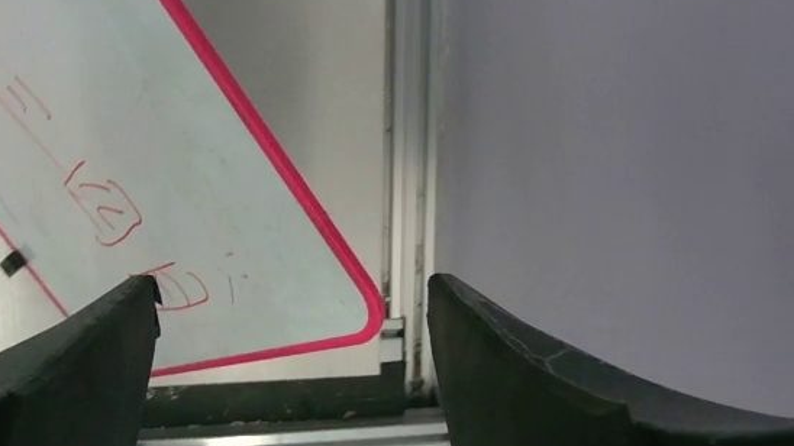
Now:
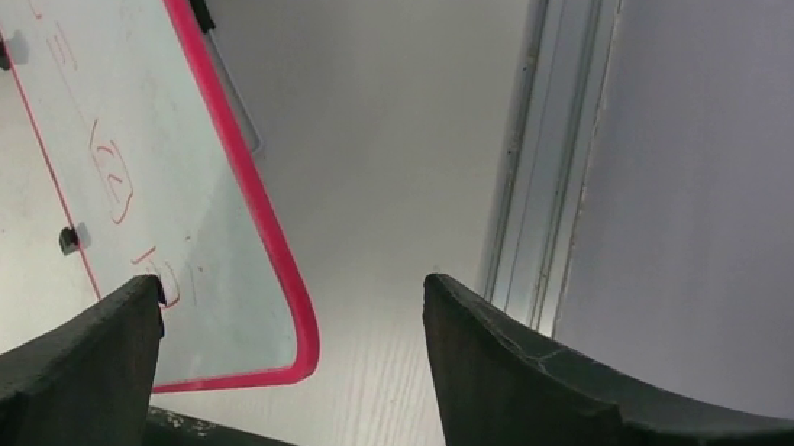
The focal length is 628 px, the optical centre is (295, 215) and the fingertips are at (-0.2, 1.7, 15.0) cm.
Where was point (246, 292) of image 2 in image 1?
[305, 287]
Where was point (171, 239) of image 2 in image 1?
[201, 255]
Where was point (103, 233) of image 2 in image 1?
[81, 254]
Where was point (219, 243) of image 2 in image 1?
[273, 253]
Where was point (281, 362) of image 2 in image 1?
[346, 332]
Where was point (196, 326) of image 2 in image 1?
[233, 319]
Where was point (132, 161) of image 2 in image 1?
[142, 195]
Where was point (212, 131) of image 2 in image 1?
[265, 162]
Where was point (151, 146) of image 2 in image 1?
[174, 182]
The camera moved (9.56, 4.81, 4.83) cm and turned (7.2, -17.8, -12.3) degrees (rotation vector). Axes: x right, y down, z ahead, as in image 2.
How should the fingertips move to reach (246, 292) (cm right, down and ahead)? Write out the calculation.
Match in image 1: (305, 287)
Lens distortion: small
Without the rotation = (305, 287) rotated by (-7.2, 17.8, 12.3) degrees = (483, 397)
Parallax in x = 483 - 246 = 237 px
Pixels from centre = 483 - 295 = 188 px
Depth = (focal length * move right - pixels from centre * move ahead) / parallax = (628 * 9.56 - 188 * 4.83) / 237 = (6003.68 - 908.04) / 237 = 5095.64 / 237 = 21.5 cm
Right of the camera = (x - centre x) * depth / focal length = (246 - 295) * 21.5 / 628 = -1.7 cm
Down from the camera = (y - centre y) * depth / focal length = (292 - 215) * 21.5 / 628 = 2.6 cm
From the fingertips = (right, down, depth) - fingertips = (-1.7, 2.6, 21.5) - (-0.2, 1.7, 15.0) = (-1.5, 0.9, 6.5) cm
Would closing now pinch that exact spot? no
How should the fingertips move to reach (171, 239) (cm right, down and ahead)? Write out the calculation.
Match in image 1: (201, 255)
Lens distortion: small
Without the rotation = (201, 255) rotated by (-7.2, 17.8, 12.3) degrees = (381, 335)
Parallax in x = 381 - 171 = 210 px
Pixels from centre = 381 - 295 = 86 px
Depth = (focal length * move right - pixels from centre * move ahead) / parallax = (628 * 9.56 - 86 * 4.83) / 210 = (6003.68 - 415.38) / 210 = 5588.3 / 210 = 26.6 cm
Right of the camera = (x - centre x) * depth / focal length = (171 - 295) * 26.6 / 628 = -5.3 cm
Down from the camera = (y - centre y) * depth / focal length = (239 - 215) * 26.6 / 628 = 1.0 cm
From the fingertips = (right, down, depth) - fingertips = (-5.3, 1.0, 26.6) - (-0.2, 1.7, 15.0) = (-5.1, -0.7, 11.6) cm
Would closing now pinch that exact spot? no
